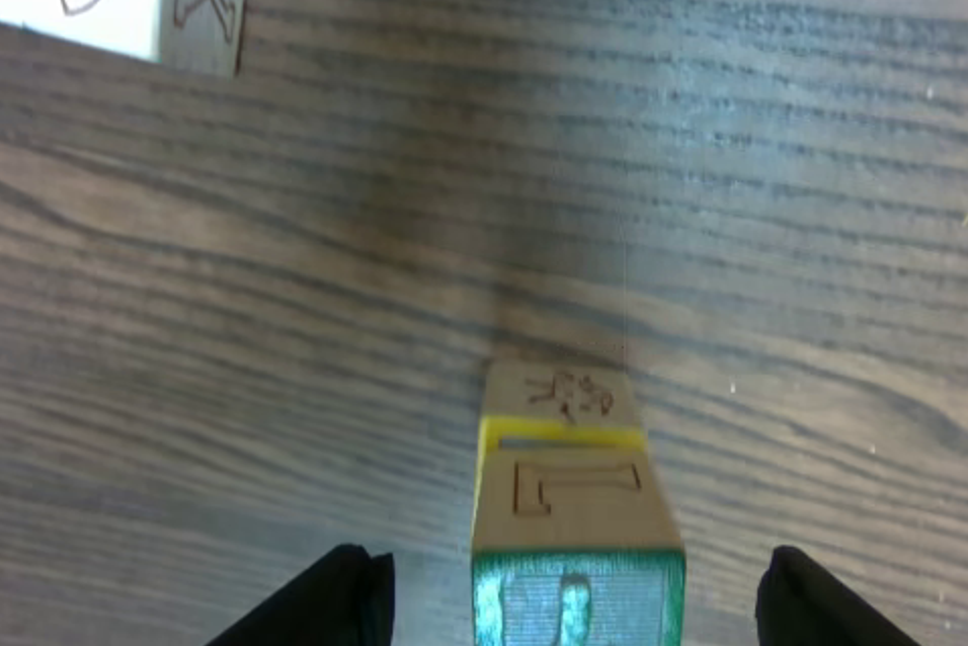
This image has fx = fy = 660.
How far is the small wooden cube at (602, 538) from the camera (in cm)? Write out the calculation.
Actual span ≈ 2.8 cm
Endpoints: (472, 538), (679, 538)
Apparent span = 679 - 472 = 207 px
Distance from the camera = focal length · actual span / apparent span = 660 · 2.8 / 207 = 8.9 cm
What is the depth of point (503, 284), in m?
0.138
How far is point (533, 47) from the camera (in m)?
0.124
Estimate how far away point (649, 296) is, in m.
0.139
